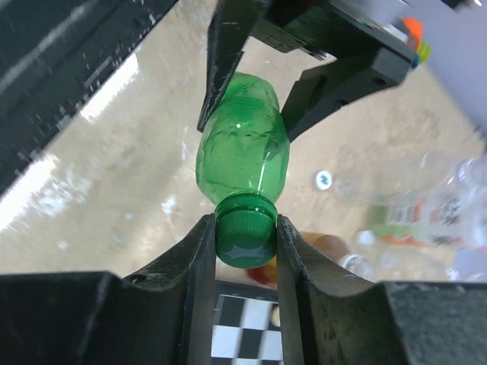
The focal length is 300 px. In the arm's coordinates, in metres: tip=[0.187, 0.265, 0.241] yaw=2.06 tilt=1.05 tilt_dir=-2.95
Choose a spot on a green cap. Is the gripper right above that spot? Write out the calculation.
Green cap: at (246, 216)
Spot straight below the gripper: (246, 223)
Offset right in the picture ≈ -0.007 m
Offset up in the picture ≈ 0.004 m
Picture right, in the arm's axes = (cos(yaw), sin(yaw)) = (cos(2.06), sin(2.06)) = (-0.470, 0.883)
Picture up, in the arm's axes = (-sin(yaw), cos(yaw)) = (-0.883, -0.470)
Move = offset right × picture right + offset up × picture up = -0.007 × (-0.470, 0.883) + 0.004 × (-0.883, -0.470) = (0.000, -0.008) m
New position = tip + move = (0.187, 0.265) + (0.000, -0.008) = (0.187, 0.257) m
Length of the move = √(0.000² + (-0.008)²) = 0.008 m
Lined up (within 0.02 m)? 0.008 < 0.02, so yes
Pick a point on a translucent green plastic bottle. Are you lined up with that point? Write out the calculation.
Translucent green plastic bottle: at (242, 159)
Spot straight below the gripper: (246, 223)
Offset right in the picture ≈ 0.002 m
Offset up in the picture ≈ 0.034 m
Picture right, in the arm's axes = (cos(yaw), sin(yaw)) = (cos(2.06), sin(2.06)) = (-0.470, 0.883)
Picture up, in the arm's axes = (-sin(yaw), cos(yaw)) = (-0.883, -0.470)
Move = offset right × picture right + offset up × picture up = 0.002 × (-0.470, 0.883) + 0.034 × (-0.883, -0.470) = (-0.031, -0.014) m
New position = tip + move = (0.187, 0.265) + (-0.031, -0.014) = (0.156, 0.251) m
Length of the move = √((-0.031)² + (-0.014)²) = 0.034 m
Lined up (within 0.02 m)? 0.034 ≥ 0.02, so no
